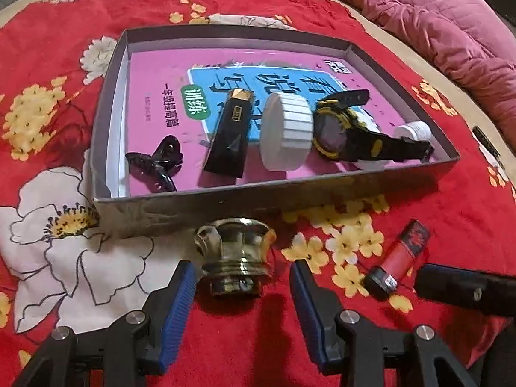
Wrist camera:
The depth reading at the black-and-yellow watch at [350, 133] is 159 millimetres.
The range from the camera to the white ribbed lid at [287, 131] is 136 millimetres.
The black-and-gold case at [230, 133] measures 22 millimetres across.
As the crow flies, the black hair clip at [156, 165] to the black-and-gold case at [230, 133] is 49 millimetres.
